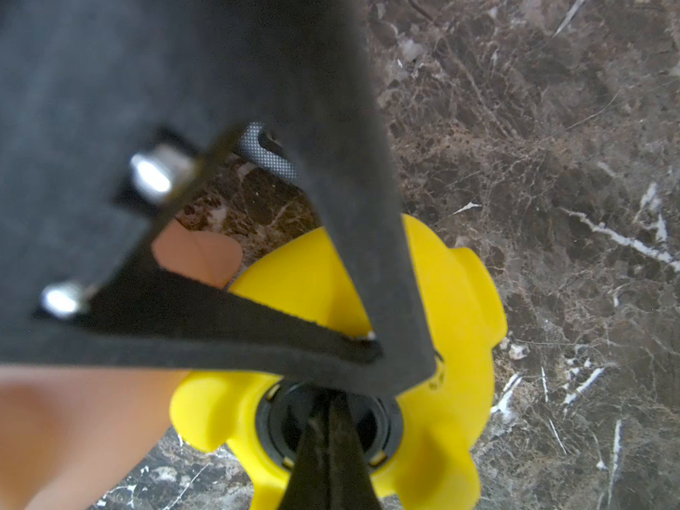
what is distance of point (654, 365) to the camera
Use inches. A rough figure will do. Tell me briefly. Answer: In camera coordinates, point (654, 365) has a depth of 10 in.
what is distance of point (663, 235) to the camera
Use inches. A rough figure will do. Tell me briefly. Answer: In camera coordinates, point (663, 235) has a depth of 9 in.
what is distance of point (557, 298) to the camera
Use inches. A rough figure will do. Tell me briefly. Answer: In camera coordinates, point (557, 298) has a depth of 8 in.
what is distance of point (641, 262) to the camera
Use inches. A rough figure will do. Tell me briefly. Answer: In camera coordinates, point (641, 262) has a depth of 9 in.
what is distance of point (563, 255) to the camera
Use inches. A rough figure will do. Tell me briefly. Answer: In camera coordinates, point (563, 255) has a depth of 8 in.
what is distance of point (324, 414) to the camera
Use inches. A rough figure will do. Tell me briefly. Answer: In camera coordinates, point (324, 414) has a depth of 3 in.
